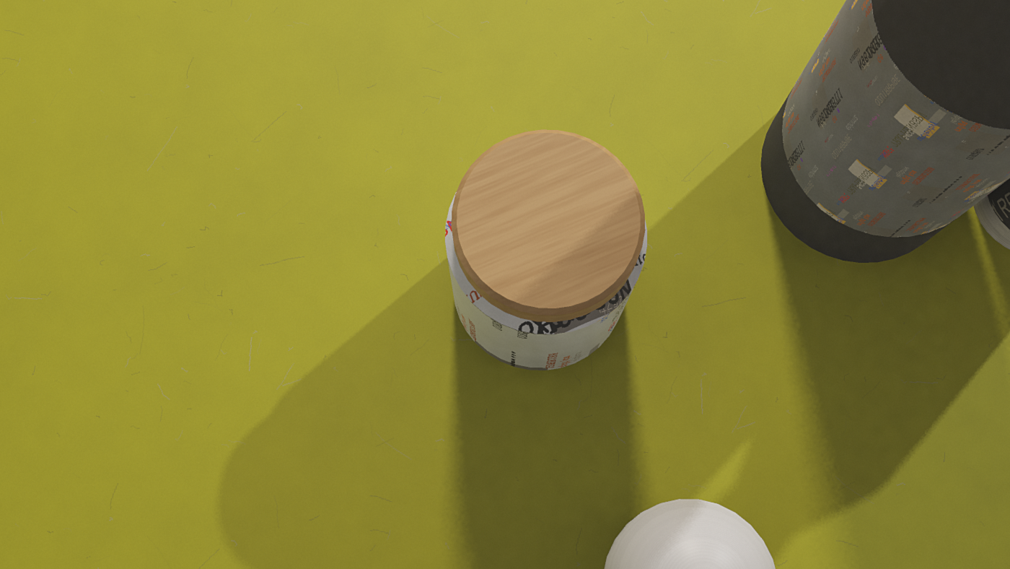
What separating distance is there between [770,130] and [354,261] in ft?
0.636

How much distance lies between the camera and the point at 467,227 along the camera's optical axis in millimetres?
394

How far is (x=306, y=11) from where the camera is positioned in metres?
0.526

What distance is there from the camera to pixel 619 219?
1.298 ft

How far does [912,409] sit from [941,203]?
0.351 ft

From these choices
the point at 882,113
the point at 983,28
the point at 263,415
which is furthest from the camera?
the point at 263,415

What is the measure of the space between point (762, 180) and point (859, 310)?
72mm

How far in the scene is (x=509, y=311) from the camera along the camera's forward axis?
39.6cm

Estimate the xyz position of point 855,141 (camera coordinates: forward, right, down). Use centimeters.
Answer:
(40.3, 12.6, -5.1)

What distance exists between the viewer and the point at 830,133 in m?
0.416

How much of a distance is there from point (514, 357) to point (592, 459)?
5.9 centimetres

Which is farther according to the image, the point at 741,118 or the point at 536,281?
the point at 741,118

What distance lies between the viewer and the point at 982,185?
40.2cm

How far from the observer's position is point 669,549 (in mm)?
407

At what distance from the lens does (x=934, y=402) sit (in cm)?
48.3

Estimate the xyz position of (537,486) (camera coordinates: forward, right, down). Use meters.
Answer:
(0.473, 0.014, 0.085)

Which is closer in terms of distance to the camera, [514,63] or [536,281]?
[536,281]
